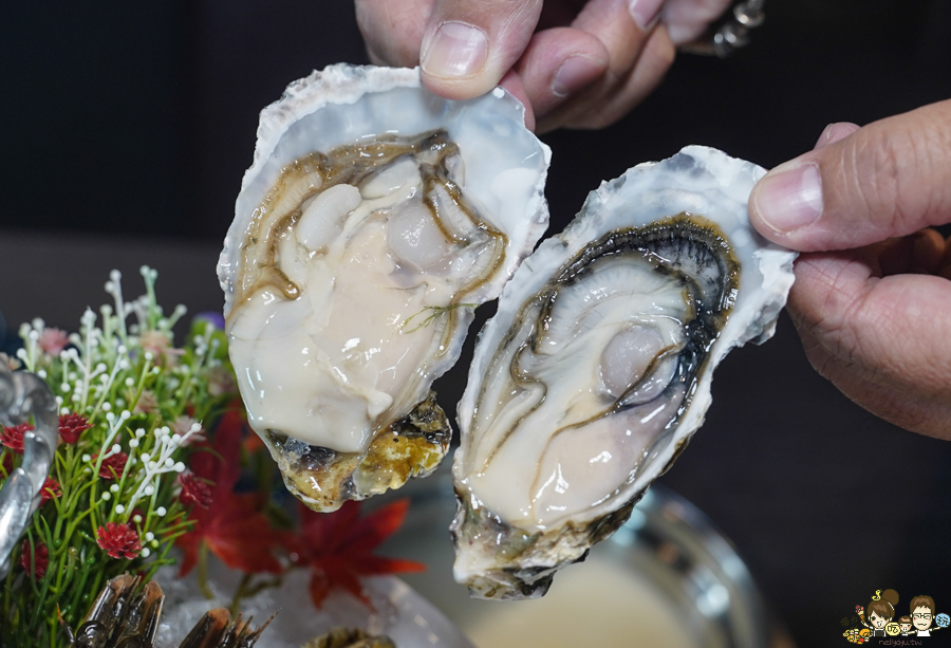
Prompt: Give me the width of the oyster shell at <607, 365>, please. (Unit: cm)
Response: 5.1 centimeters

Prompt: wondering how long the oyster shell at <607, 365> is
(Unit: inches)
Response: 4.3 inches

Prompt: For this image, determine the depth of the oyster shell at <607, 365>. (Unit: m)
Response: 0.244 meters

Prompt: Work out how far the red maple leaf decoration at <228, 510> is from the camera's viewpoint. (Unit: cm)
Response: 26.8 centimeters

